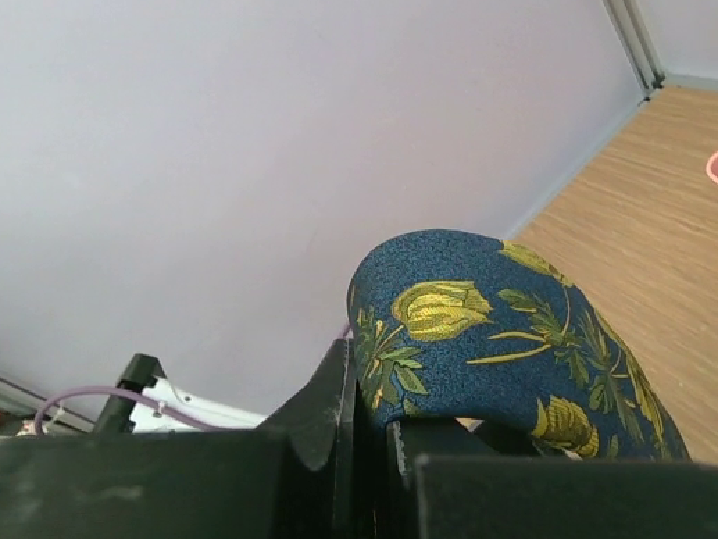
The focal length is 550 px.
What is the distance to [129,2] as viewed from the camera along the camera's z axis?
63.0 cm

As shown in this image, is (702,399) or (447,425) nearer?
(447,425)

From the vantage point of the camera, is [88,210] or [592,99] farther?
[592,99]

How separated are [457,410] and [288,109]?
69.8cm

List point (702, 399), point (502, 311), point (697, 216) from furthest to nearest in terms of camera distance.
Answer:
point (697, 216) → point (702, 399) → point (502, 311)

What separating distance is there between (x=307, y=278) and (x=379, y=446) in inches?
30.17

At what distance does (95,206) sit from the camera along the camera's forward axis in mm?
707

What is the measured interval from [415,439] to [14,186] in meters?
0.734

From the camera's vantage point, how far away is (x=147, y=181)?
71.6 centimetres

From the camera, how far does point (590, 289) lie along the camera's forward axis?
2.348ft

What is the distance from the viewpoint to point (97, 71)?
64.8 centimetres

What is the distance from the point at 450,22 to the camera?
0.767 meters

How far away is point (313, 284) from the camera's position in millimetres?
859

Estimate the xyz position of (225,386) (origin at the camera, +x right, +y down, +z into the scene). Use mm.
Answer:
(-215, 190, 882)

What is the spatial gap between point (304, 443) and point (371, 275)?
54 mm

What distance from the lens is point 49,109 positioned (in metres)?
0.647

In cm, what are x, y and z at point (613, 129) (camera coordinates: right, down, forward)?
(43.4, -23.8, 91.5)

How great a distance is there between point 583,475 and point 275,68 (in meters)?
0.742

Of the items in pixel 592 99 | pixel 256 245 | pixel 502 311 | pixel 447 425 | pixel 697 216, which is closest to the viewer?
pixel 447 425

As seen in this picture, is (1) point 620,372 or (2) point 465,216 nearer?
(1) point 620,372

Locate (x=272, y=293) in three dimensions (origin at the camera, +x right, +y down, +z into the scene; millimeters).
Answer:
(-132, 38, 842)

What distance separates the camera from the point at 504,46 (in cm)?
80.8

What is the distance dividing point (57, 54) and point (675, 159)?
803mm
